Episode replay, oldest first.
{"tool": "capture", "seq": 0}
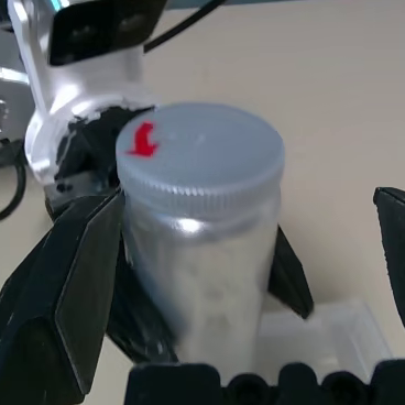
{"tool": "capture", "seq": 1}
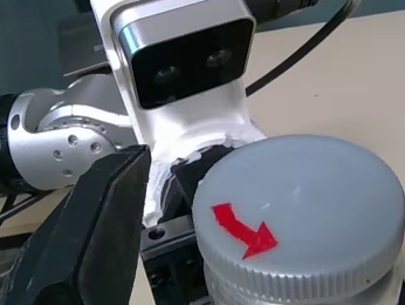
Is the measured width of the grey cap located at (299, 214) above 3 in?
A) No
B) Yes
A)
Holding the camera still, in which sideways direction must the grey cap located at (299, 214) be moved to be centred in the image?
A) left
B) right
A)
